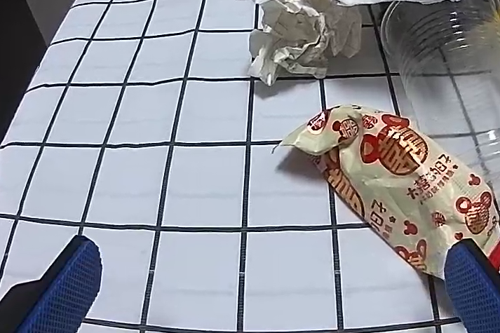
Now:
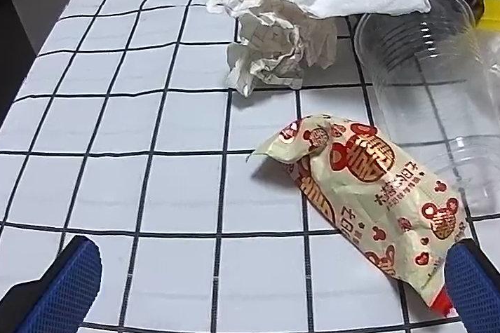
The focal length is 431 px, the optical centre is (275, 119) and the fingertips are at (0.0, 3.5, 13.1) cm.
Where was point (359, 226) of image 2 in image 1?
[389, 220]
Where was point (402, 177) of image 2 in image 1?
[436, 170]
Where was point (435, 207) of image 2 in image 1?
[469, 201]
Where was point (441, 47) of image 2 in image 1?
[469, 37]
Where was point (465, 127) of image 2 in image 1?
[493, 120]
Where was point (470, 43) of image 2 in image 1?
[497, 33]
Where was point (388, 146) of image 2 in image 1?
[420, 138]
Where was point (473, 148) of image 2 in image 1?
out of view
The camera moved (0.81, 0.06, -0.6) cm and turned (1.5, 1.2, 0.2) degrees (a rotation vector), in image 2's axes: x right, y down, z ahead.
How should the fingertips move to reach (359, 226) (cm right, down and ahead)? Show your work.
Same point in image 1: (389, 220)
Lens distortion: too large to triangulate
Depth ≈ 17.2 cm
Right of the camera ≈ 3.5 cm
Down from the camera ≈ 4.4 cm
From the fingertips = (right, down, depth) - fingertips = (3.5, 4.4, 17.2) - (0.0, 3.5, 13.1) = (3.5, 0.9, 4.1) cm
If I closed now, would that point be between the fingertips? no
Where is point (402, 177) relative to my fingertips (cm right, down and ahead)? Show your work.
Same point in image 1: (436, 170)
Lens distortion: too large to triangulate
Depth ≈ 15.8 cm
Right of the camera ≈ 4.9 cm
Down from the camera ≈ 2.2 cm
From the fingertips = (right, down, depth) - fingertips = (4.9, 2.2, 15.8) - (0.0, 3.5, 13.1) = (4.9, -1.3, 2.7) cm
If I closed now, would that point be between the fingertips? no
